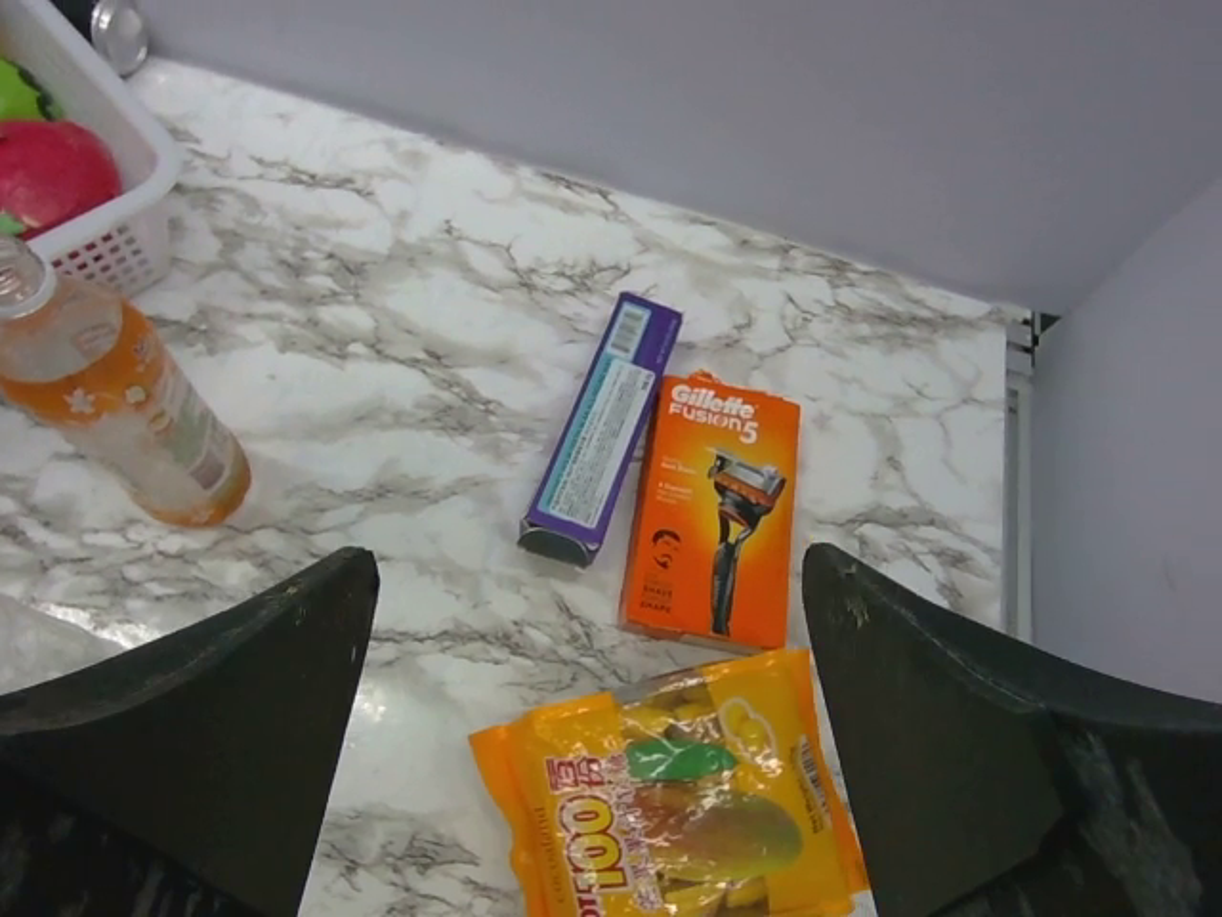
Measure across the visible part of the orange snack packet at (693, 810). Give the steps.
Actual size ≈ 16.2 cm
Endpoints: (512, 857), (827, 776)
Size in pixels = √((827 - 512)² + (857 - 776)²) = 325 px
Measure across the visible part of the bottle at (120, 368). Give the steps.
Actual size ≈ 6.2 cm
Endpoints: (66, 437), (153, 328)
Size in pixels = √((153 - 66)² + (437 - 328)²) = 139 px
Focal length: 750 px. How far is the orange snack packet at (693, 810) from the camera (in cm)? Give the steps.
Depth = focal length × actual size / size in pixels = 750 × 16.2 / 325 = 37.4 cm
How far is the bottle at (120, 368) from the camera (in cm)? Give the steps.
Depth = focal length × actual size / size in pixels = 750 × 6.2 / 139 = 33.5 cm
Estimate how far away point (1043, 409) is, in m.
0.61
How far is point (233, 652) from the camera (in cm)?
9.5
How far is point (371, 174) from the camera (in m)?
0.60
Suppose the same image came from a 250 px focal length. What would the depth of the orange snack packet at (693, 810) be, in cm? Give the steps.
Depth = focal length × actual size / size in pixels = 250 × 16.2 / 325 = 12.5 cm
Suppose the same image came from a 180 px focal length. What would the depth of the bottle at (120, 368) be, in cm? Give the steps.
Depth = focal length × actual size / size in pixels = 180 × 6.2 / 139 = 8.0 cm
